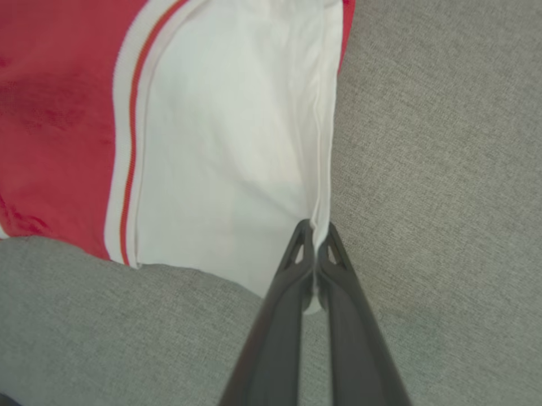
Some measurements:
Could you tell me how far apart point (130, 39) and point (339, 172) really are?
Roughly 132 millimetres.
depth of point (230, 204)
Roughly 152 millimetres.
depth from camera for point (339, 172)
Roughly 146 millimetres.
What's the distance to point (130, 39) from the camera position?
Roughly 154 millimetres.
